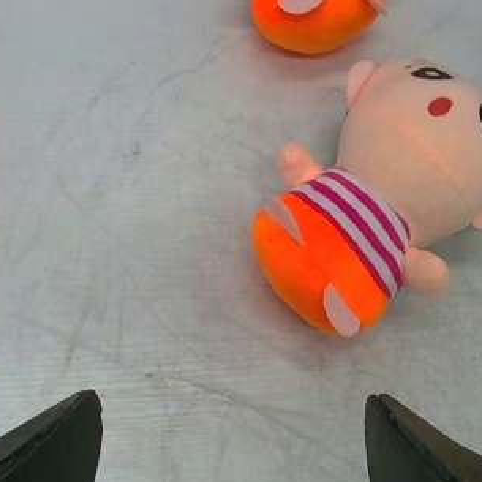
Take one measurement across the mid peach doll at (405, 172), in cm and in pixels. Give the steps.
True span ≈ 15.5 cm
Edges: (289, 304), (480, 89)
Span in the image = sqrt((480 - 289)^2 + (304 - 89)^2) = 288 px
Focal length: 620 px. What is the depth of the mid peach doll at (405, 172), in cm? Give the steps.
Distance from the camera = focal length * true span / span in the image = 620 * 15.5 / 288 = 33.4 cm
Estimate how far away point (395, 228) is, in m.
0.336
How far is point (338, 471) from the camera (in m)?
0.369
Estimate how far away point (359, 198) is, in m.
0.332
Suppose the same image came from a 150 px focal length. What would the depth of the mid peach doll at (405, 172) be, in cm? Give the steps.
Distance from the camera = focal length * true span / span in the image = 150 * 15.5 / 288 = 8.1 cm
